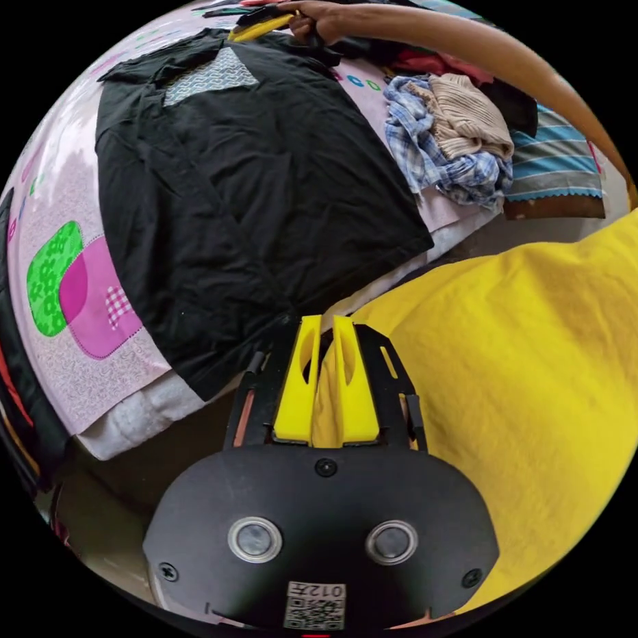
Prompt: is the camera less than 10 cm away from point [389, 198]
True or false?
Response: False

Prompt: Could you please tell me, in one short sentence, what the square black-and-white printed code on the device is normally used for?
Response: It is normally scanned to read stored information, such as an identifier.

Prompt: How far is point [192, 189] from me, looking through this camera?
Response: About 17.9 cm

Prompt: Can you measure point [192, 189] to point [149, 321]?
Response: About 17.3 cm

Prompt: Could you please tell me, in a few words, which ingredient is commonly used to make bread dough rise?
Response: Yeast

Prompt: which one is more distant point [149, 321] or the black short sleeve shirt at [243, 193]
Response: The black short sleeve shirt at [243, 193]

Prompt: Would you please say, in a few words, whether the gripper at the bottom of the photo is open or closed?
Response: Nearly closed, slightly open

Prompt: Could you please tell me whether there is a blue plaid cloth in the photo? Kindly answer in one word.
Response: Yes

